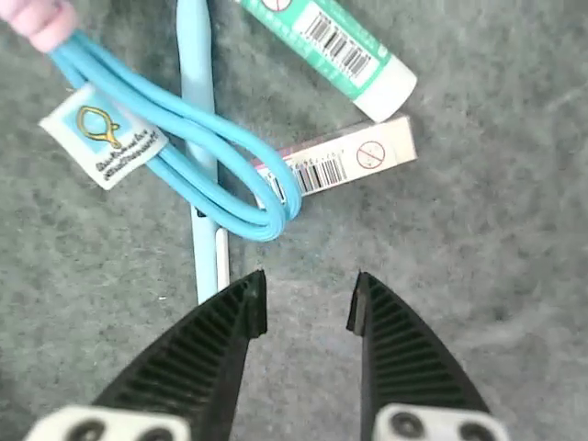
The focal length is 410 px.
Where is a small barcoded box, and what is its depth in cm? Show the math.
Location: (344, 161)
Edge pixels: (293, 174), (411, 133)
Size in the image = sqrt((411 - 293)^2 + (174 - 133)^2) = 125 px
Physical size: about 4.3 cm
Distance from the camera = focal length * physical size / size in the image = 410 * 4.3 / 125 = 14.1 cm
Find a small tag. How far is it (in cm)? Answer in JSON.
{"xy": [104, 137], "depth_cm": 13.6}
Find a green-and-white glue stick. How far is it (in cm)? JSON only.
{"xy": [326, 41], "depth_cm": 12.9}
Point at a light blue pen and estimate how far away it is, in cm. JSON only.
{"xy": [195, 38], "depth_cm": 13.6}
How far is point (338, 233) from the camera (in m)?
0.170
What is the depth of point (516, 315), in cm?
18.5
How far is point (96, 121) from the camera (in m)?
0.134
